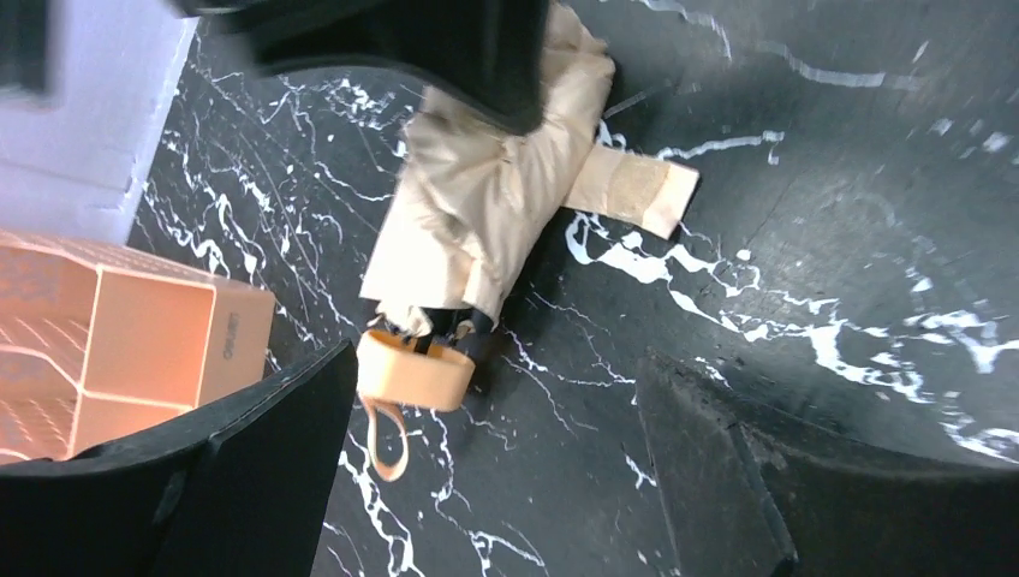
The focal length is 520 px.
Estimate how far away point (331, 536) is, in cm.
30.8
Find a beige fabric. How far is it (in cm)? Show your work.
Position in the image: (489, 180)
Opposite edges: (362, 287), (594, 130)
Size in the image = √((594 - 362)² + (287 - 130)²) = 280 px
Physical size ≈ 11.9 cm
Distance from the camera = focal length · physical size / size in the image = 520 · 11.9 / 280 = 22.1 cm
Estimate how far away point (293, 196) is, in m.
0.367
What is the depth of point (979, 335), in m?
0.146
